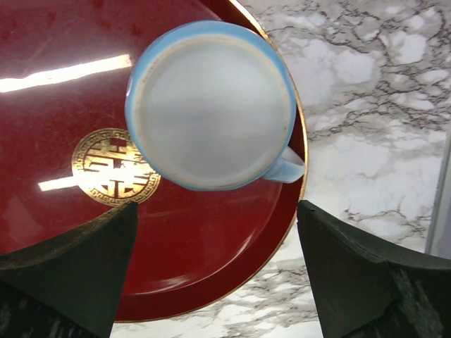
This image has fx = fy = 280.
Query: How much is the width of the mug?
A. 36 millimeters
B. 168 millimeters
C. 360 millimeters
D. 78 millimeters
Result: D.
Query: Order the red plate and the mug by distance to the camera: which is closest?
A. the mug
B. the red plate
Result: A.
